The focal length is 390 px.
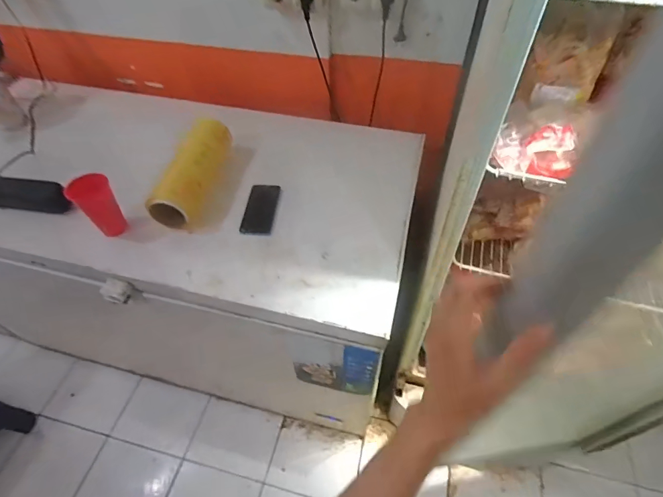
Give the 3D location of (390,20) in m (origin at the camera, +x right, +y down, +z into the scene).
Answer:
(0.149, -0.577, 0.982)

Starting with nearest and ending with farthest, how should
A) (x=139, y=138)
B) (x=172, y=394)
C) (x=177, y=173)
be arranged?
(x=177, y=173) → (x=139, y=138) → (x=172, y=394)

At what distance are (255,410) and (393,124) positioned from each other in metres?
1.076

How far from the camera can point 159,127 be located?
1025 mm

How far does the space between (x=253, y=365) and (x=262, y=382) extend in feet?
0.230

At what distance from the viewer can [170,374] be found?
4.651 feet

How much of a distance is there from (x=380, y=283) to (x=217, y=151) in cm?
49.3

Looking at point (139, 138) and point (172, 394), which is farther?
point (172, 394)

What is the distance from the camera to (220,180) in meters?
0.916

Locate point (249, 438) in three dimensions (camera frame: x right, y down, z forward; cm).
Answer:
(-28.2, 65.4, 133.9)

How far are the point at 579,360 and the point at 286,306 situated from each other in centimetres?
70.6

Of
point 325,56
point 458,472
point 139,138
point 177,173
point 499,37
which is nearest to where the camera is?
point 499,37

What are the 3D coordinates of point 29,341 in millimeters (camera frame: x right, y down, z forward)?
(-1136, 352, 1465)

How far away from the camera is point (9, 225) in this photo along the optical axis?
2.940 feet

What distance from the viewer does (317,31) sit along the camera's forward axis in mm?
1063

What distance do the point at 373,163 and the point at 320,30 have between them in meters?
0.401

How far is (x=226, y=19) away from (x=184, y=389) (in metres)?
1.217

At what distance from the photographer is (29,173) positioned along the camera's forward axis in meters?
0.957

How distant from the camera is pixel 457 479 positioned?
4.101 ft

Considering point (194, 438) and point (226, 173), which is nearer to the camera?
point (226, 173)

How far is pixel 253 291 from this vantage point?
2.644 feet

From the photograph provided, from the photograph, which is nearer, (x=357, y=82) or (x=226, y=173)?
(x=226, y=173)

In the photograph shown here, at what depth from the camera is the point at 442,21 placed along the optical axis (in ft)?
3.209
